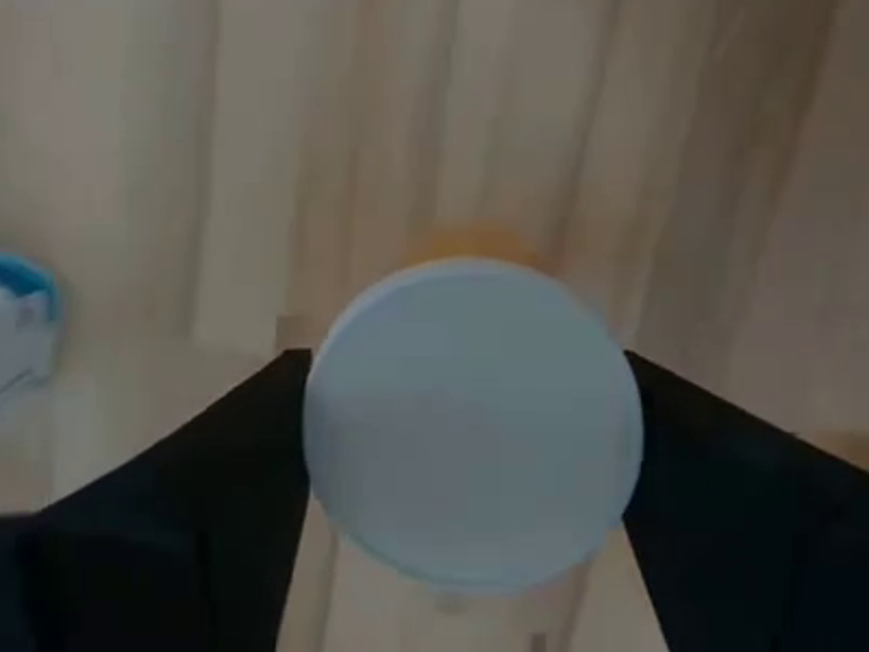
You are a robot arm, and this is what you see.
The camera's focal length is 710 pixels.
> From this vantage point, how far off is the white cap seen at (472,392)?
Close to 3 in.
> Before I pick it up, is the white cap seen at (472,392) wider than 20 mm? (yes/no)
yes
